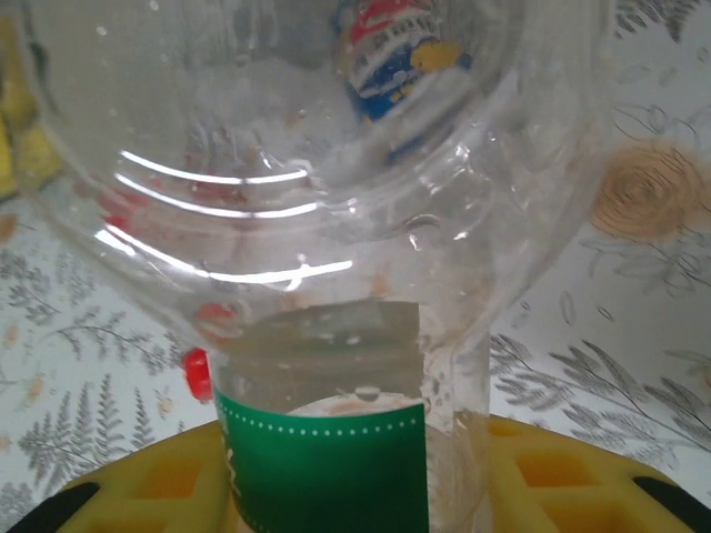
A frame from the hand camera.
(1) which one closer to camera, the spot at (539, 366) or the spot at (171, 461)? Use a full sentence.
Solution: From the camera's viewpoint, the closer of the spot at (539, 366) and the spot at (171, 461) is the spot at (171, 461).
(2) the depth at the spot at (666, 500)? Use a full sentence.
Solution: The distance between the camera and the spot at (666, 500) comes out to 2 in.
(3) If I'm looking through this camera, how far away is the spot at (516, 308)? Use a full sentence.
Solution: The spot at (516, 308) is at a depth of 7 in.
